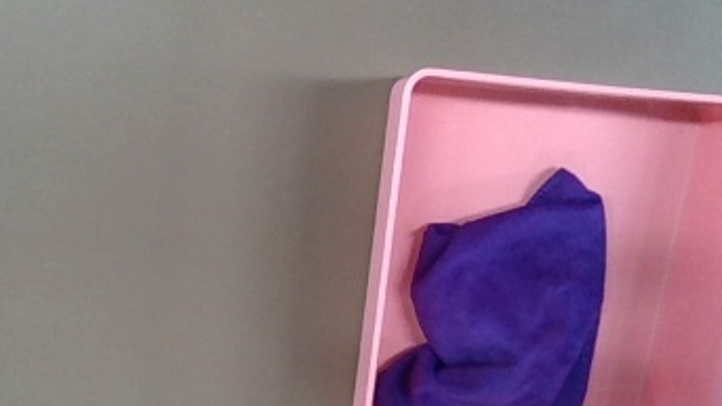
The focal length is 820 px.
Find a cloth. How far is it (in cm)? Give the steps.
Position in the image: (508, 282)
Opposite edges: (410, 295), (597, 326)
Size in the image = sqrt((597 - 410)**2 + (326 - 295)**2) = 190 px
Actual size ~ 13.7 cm
Depth = focal length * actual size / size in the image = 820 * 13.7 / 190 = 59.1 cm
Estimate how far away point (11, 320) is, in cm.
60.0
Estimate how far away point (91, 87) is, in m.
0.56
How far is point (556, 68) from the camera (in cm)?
56.1
